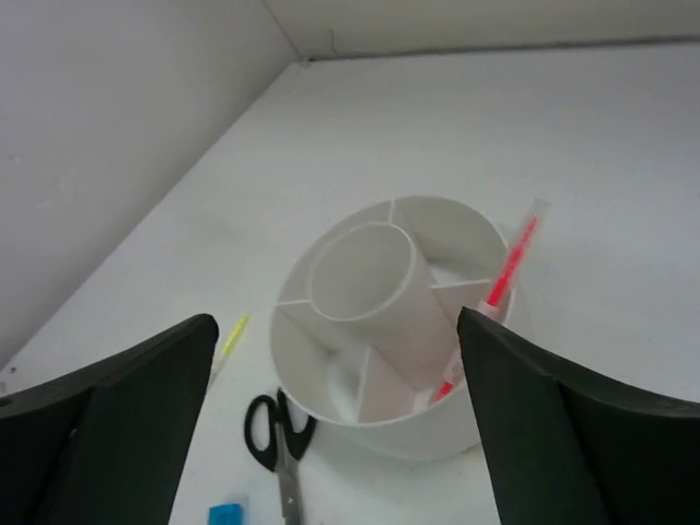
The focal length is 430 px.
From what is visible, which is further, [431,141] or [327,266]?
[431,141]

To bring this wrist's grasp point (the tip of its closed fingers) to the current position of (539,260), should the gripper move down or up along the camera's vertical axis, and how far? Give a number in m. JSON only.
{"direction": "up", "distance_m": 0.023}

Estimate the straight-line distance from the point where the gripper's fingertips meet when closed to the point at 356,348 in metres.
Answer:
0.086

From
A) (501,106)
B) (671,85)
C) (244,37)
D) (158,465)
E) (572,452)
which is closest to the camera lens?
(572,452)

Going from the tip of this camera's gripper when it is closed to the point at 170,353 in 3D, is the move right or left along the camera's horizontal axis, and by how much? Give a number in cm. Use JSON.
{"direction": "left", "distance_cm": 4.3}

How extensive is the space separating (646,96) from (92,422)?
439 mm

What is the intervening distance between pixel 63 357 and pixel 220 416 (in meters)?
0.313

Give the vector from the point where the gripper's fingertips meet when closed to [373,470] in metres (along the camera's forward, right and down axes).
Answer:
(0.132, 0.019, 0.115)

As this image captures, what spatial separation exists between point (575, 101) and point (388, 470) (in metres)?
0.355

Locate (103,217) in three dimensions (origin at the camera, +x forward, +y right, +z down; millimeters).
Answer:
(674, -391, -76)

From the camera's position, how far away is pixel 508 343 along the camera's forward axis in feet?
0.355

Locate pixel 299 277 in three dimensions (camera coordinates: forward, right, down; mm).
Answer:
(292, -36, 8)

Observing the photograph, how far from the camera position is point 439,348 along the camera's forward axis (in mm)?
241

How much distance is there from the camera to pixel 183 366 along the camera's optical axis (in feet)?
0.396

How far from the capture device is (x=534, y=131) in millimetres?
394

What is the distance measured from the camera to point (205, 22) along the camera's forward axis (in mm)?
695

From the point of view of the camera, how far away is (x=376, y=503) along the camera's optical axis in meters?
0.269

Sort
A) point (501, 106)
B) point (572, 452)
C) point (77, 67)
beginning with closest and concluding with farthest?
point (572, 452) < point (501, 106) < point (77, 67)

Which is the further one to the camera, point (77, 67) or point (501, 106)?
point (77, 67)

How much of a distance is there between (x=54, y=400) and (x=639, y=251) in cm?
32.3

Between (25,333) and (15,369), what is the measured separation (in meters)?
0.080

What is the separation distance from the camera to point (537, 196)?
34.9cm

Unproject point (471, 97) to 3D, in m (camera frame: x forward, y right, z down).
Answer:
(0.468, 0.131, -0.183)

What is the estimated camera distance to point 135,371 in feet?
0.311

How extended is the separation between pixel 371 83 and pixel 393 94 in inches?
2.33

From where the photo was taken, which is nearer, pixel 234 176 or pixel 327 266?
pixel 327 266

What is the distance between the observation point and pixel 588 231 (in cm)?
31.0
